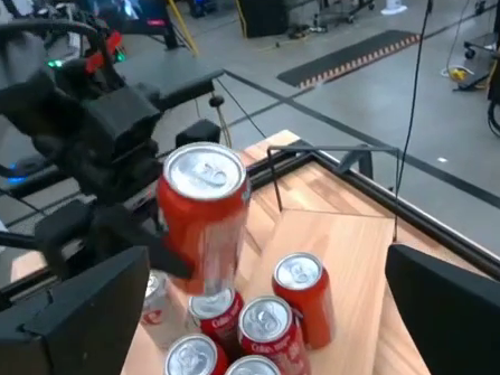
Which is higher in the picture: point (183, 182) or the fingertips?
Point (183, 182).
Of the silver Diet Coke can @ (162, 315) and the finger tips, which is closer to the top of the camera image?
The finger tips.
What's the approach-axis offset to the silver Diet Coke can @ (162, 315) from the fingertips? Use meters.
0.323 meters.
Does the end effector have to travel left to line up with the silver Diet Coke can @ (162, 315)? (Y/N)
Y.
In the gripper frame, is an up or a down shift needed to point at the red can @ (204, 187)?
Down.
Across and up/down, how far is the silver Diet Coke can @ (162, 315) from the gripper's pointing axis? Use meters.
Left 0.117 meters and down 0.280 meters.
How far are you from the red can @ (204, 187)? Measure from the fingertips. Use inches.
5.2 inches.
